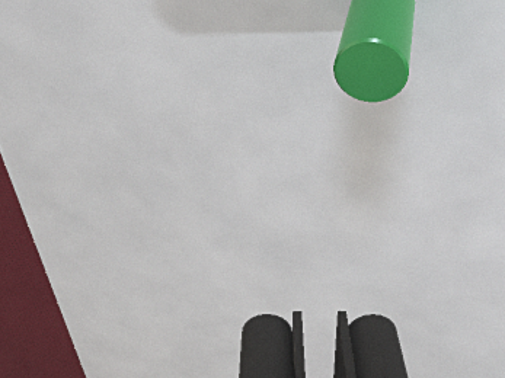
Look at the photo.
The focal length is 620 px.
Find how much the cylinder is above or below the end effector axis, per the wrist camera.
Up by 2.9 cm

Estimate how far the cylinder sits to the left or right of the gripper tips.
Right by 3.0 cm

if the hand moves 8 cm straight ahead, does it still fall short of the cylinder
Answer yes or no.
Yes

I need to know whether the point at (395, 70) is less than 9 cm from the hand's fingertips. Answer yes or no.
No

